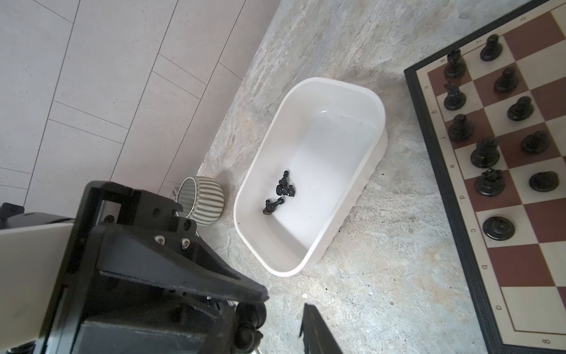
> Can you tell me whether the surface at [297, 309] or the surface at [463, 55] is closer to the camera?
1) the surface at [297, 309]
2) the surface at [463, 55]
2
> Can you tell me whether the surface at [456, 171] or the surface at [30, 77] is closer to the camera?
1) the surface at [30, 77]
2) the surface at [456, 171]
2
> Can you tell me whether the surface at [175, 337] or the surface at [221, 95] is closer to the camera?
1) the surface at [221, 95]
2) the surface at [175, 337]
2
